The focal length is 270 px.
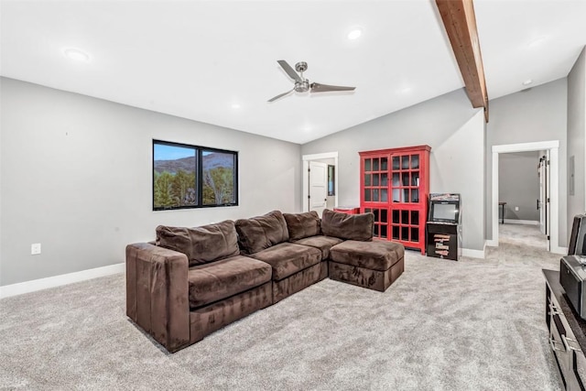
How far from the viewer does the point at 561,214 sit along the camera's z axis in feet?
15.9

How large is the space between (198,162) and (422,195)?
13.3 ft

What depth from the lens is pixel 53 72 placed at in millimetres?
2975

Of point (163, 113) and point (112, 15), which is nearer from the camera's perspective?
point (112, 15)

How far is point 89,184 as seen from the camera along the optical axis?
11.7 ft

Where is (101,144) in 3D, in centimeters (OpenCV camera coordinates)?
(-260, -70, 367)

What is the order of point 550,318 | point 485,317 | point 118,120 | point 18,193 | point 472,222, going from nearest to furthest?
1. point 550,318
2. point 485,317
3. point 18,193
4. point 118,120
5. point 472,222

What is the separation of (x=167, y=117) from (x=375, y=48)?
129 inches

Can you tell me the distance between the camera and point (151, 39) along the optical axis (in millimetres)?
2588

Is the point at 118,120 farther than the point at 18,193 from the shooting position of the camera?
Yes

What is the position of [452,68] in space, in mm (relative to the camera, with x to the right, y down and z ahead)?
(2313, -1843, 3916)

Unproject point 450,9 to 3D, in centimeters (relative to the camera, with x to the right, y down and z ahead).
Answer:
(124, -146, 212)

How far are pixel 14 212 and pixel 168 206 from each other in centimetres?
177

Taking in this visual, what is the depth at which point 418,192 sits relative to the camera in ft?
16.0

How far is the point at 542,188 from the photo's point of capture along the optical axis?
6246 millimetres

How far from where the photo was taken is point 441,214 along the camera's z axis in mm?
4719

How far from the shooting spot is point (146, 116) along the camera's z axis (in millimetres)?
4129

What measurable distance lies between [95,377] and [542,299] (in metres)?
4.05

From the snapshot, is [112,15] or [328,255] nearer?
[112,15]

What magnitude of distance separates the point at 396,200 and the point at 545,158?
3.65 m

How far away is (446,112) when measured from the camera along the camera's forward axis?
193 inches

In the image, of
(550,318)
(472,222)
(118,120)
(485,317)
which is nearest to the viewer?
(550,318)

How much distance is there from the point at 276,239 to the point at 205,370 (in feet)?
6.03
